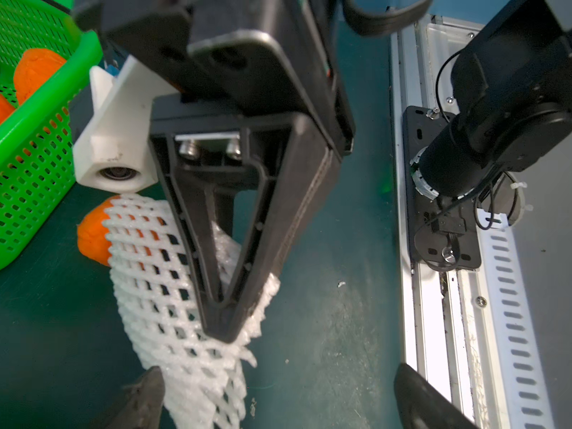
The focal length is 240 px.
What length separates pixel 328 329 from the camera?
214 millimetres

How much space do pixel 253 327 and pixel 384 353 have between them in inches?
6.42

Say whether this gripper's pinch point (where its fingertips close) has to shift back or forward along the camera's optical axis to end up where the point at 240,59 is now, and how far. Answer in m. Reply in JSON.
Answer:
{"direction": "back", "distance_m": 0.029}

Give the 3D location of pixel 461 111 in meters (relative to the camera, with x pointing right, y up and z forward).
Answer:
(0.147, 0.080, 0.212)

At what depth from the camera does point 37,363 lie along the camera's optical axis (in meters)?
0.179

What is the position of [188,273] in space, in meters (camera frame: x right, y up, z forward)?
(-0.044, -0.025, 0.106)

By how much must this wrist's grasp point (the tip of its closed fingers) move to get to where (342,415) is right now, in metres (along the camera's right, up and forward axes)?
(0.049, -0.098, 0.097)

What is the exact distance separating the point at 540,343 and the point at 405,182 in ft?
0.621

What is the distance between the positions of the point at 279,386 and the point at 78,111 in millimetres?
215

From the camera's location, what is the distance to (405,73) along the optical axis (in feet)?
1.166

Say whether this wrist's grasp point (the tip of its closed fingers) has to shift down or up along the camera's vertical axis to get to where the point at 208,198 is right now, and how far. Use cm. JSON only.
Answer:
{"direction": "up", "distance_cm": 6.2}

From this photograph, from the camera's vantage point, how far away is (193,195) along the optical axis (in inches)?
3.78

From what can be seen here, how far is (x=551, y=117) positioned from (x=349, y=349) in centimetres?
21.3

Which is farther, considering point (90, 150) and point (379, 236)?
point (379, 236)

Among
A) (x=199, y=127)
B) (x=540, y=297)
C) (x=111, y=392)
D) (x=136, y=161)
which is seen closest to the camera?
(x=199, y=127)

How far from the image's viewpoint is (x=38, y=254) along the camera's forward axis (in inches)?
8.32

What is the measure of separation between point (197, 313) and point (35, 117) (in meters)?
0.168

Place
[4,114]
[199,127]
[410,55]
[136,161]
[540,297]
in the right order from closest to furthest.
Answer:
1. [199,127]
2. [136,161]
3. [4,114]
4. [540,297]
5. [410,55]

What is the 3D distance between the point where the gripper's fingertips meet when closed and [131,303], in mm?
74

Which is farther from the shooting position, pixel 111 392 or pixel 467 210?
pixel 467 210

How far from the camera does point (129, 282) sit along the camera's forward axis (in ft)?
0.359

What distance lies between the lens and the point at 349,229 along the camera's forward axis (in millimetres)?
257

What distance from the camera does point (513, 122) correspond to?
17.9cm

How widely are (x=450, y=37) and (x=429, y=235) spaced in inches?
13.17

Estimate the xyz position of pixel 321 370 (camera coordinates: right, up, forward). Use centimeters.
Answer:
(3.0, -12.6, 20.0)

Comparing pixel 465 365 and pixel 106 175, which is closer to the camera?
pixel 106 175

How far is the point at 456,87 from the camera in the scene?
22.0cm
